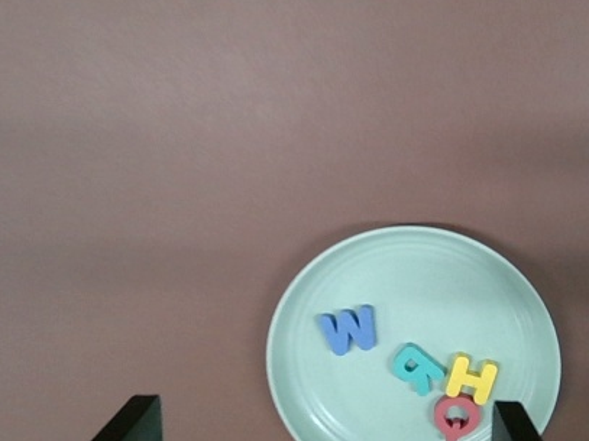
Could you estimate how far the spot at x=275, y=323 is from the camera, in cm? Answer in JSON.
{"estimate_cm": 38.9}
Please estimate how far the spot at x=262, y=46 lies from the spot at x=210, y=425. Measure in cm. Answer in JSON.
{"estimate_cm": 28.9}
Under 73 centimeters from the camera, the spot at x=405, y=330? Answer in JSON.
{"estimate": true}
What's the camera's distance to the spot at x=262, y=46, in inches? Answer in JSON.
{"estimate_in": 15.1}
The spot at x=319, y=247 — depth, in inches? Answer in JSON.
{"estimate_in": 15.8}
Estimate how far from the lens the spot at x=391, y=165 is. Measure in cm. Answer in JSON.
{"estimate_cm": 37.9}
